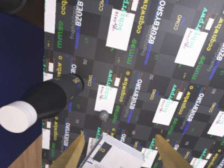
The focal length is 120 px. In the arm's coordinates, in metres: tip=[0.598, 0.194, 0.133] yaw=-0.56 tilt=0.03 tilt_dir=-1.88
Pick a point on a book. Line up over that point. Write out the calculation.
Book: at (109, 166)
Where the gripper would land: (118, 90)
Offset right in the image ~ -0.025 m
Offset up in the image ~ -0.201 m
Image right, in the arm's axes = (cos(yaw), sin(yaw)) = (cos(-0.56), sin(-0.56)) = (0.847, -0.531)
Image up, in the arm's axes = (-sin(yaw), cos(yaw)) = (0.531, 0.847)
Move = offset right * image right + offset up * image up = -0.025 * (0.847, -0.531) + (-0.201) * (0.531, 0.847) = (-0.128, -0.157) m
New position = tip + move = (0.598, 0.194) + (-0.128, -0.157) = (0.470, 0.037) m
Length of the move = sqrt((-0.128)**2 + (-0.157)**2) = 0.203 m
Lined up to begin with (within 0.02 m)? 0.203 >= 0.02, so no
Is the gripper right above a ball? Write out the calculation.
Ball: at (103, 115)
Where the gripper would land: (118, 90)
Offset right in the image ~ -0.034 m
Offset up in the image ~ -0.052 m
Image right, in the arm's axes = (cos(yaw), sin(yaw)) = (cos(-0.56), sin(-0.56)) = (0.847, -0.531)
Image up, in the arm's axes = (-sin(yaw), cos(yaw)) = (0.531, 0.847)
Move = offset right * image right + offset up * image up = -0.034 * (0.847, -0.531) + (-0.052) * (0.531, 0.847) = (-0.056, -0.026) m
New position = tip + move = (0.598, 0.194) + (-0.056, -0.026) = (0.542, 0.168) m
Length of the move = sqrt((-0.056)**2 + (-0.026)**2) = 0.062 m
Lined up (within 0.02 m)? 0.062 >= 0.02, so no
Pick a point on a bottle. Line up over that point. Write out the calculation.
Bottle: at (40, 102)
Where the gripper would land: (118, 90)
Offset right in the image ~ -0.090 m
Offset up in the image ~ 0.024 m (measured in the arm's xy plane; from this camera angle, the point appears below the landing spot)
Image right, in the arm's axes = (cos(yaw), sin(yaw)) = (cos(-0.56), sin(-0.56)) = (0.847, -0.531)
Image up, in the arm's axes = (-sin(yaw), cos(yaw)) = (0.531, 0.847)
Move = offset right * image right + offset up * image up = -0.090 * (0.847, -0.531) + 0.024 * (0.531, 0.847) = (-0.063, 0.068) m
New position = tip + move = (0.598, 0.194) + (-0.063, 0.068) = (0.535, 0.262) m
Length of the move = sqrt((-0.063)**2 + 0.068**2) = 0.093 m
Lined up to begin with (within 0.02 m)? 0.093 >= 0.02, so no
